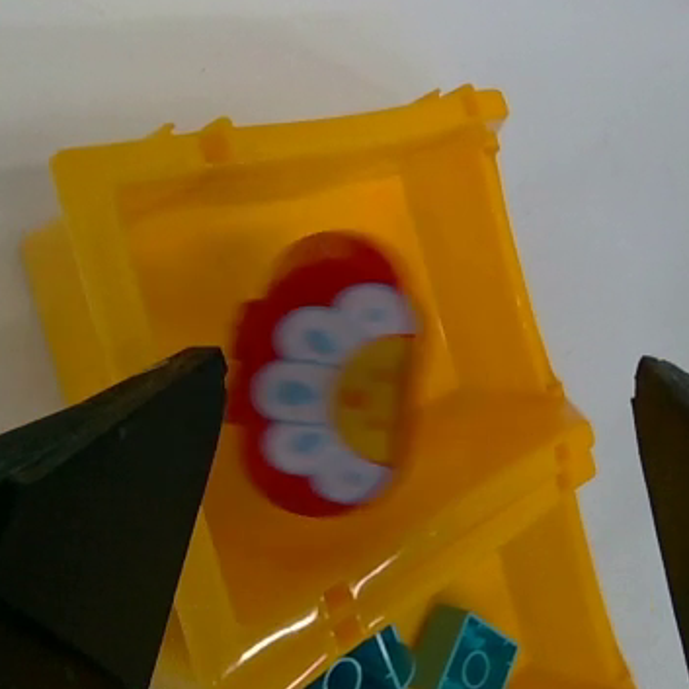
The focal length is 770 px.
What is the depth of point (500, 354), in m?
0.297
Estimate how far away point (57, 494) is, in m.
0.090
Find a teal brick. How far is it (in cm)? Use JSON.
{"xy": [465, 658], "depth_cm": 27.7}
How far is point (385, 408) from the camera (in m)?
0.186
